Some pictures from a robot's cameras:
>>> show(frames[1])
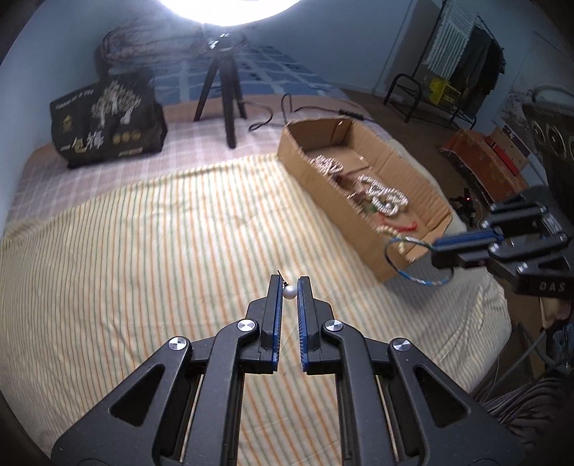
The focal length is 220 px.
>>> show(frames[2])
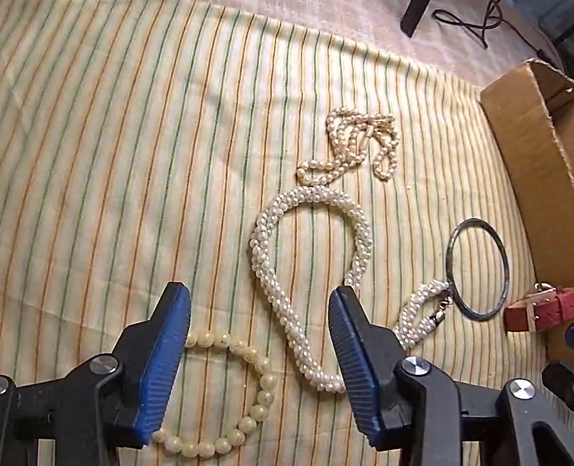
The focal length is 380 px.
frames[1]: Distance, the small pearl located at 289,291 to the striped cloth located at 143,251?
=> 0.198 meters
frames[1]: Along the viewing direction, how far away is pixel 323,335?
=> 0.076 meters
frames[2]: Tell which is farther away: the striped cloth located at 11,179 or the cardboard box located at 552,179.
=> The cardboard box
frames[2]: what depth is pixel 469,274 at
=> 0.227 meters
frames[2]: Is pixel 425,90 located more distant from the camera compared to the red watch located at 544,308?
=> Yes
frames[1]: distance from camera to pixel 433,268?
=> 0.284 meters
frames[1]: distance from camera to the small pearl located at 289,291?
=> 0.118 meters
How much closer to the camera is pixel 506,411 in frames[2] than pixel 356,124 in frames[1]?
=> 0.304 meters
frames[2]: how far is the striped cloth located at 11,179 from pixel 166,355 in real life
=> 0.115 meters
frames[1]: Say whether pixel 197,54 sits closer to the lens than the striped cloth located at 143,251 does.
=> No
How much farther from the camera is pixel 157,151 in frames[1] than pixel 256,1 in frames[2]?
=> 0.099 meters
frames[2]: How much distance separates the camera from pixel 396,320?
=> 0.195 meters
